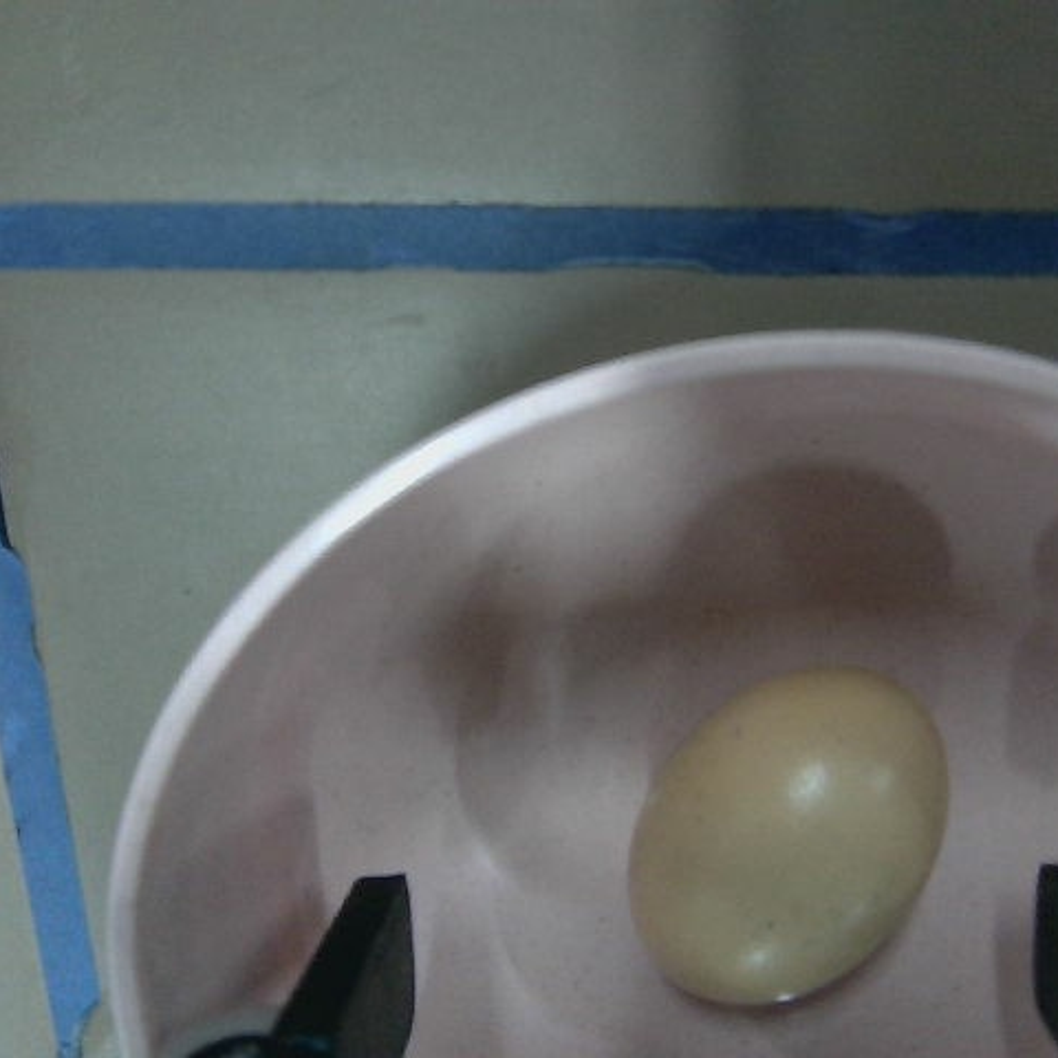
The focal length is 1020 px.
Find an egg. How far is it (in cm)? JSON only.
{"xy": [790, 827], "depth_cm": 14.7}
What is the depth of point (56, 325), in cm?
15.6
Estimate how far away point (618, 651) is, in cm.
17.0
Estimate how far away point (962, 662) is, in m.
0.168
